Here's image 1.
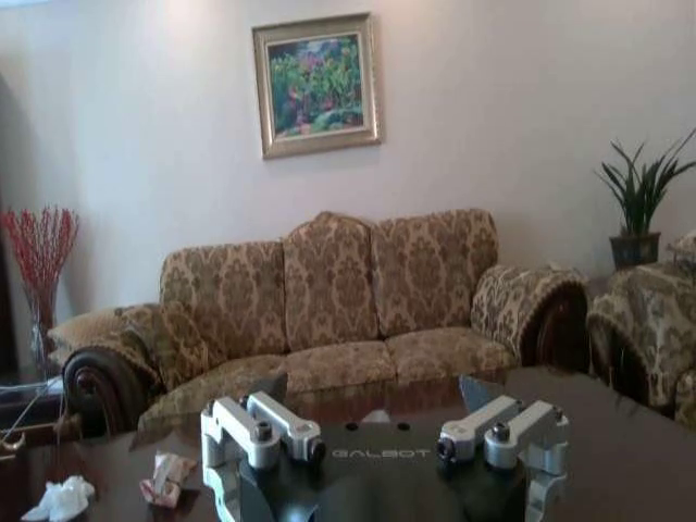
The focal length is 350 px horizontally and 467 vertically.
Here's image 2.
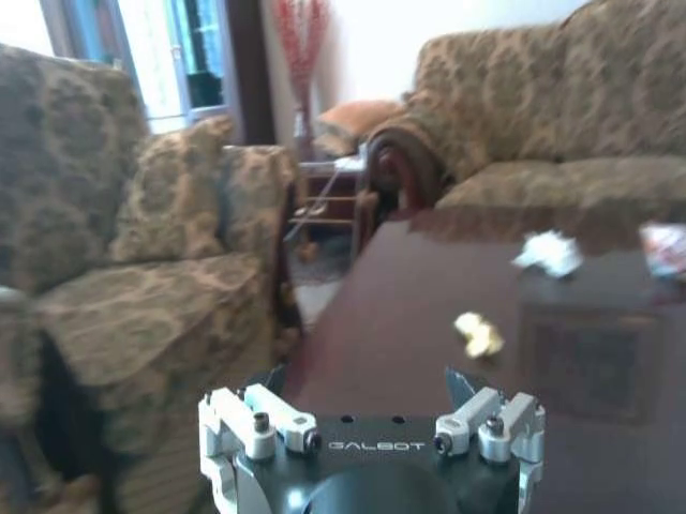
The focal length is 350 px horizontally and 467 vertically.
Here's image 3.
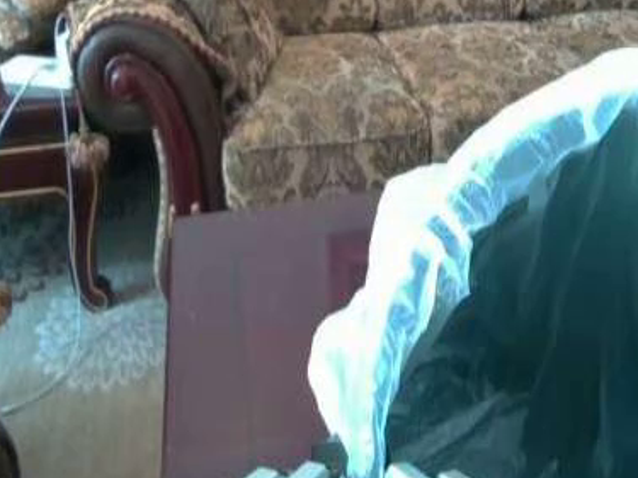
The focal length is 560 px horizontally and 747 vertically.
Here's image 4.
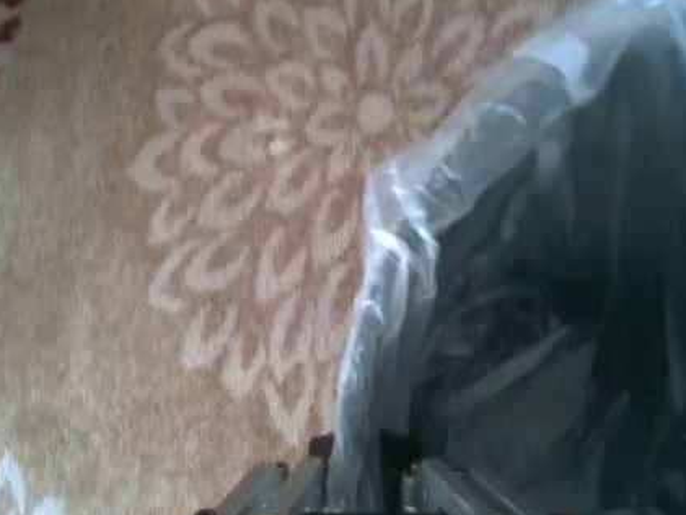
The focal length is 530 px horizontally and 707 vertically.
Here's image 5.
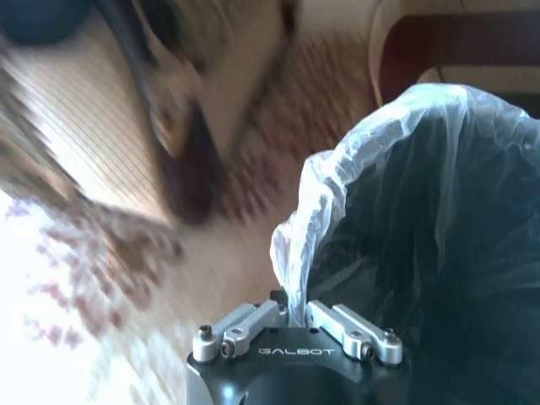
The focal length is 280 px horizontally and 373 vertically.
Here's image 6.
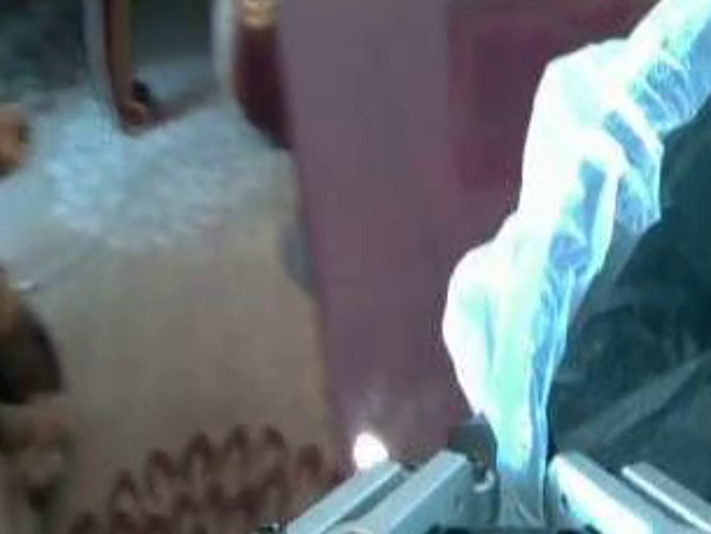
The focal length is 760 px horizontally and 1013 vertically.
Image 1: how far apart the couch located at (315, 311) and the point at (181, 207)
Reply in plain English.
The actual distance between the couch located at (315, 311) and the point at (181, 207) is close to 1.10 metres.

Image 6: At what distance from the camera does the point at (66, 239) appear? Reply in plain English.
Relative to the camera, the point at (66, 239) sits at a depth of 1.44 metres.

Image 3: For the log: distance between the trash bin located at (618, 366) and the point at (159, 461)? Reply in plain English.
The trash bin located at (618, 366) and the point at (159, 461) sit about 1.13 metres from each other.

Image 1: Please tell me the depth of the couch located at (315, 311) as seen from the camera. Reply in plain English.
The estimated depth of the couch located at (315, 311) from the camera is 2.02 metres.

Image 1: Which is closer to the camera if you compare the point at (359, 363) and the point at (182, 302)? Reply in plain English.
Comparing the point at (359, 363) with the point at (182, 302), the nearer to the camera is the point at (359, 363).

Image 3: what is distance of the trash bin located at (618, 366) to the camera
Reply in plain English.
From the lens, the trash bin located at (618, 366) is about 0.27 metres away.

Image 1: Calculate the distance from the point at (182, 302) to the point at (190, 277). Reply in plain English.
The vector from the point at (182, 302) to the point at (190, 277) has a length of 0.12 metres.

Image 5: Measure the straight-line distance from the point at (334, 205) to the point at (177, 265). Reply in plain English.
Straight-line distance, the point at (334, 205) to the point at (177, 265): 0.60 metres.

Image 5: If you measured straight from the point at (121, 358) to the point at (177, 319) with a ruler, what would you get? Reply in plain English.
Between the point at (121, 358) and the point at (177, 319), the distance is 0.13 metres.

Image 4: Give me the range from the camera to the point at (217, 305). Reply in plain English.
The camera sees the point at (217, 305) at a depth of 0.50 metres.

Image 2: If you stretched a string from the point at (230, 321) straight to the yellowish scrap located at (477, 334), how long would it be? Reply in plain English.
The distance separating the point at (230, 321) and the yellowish scrap located at (477, 334) is roughly 0.64 metres.

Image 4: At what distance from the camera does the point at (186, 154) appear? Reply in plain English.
The point at (186, 154) is at a depth of 0.53 metres.

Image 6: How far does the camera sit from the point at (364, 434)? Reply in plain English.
In camera coordinates, the point at (364, 434) has a depth of 0.55 metres.

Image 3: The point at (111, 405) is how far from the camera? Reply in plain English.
From the lens, the point at (111, 405) is about 1.34 metres away.

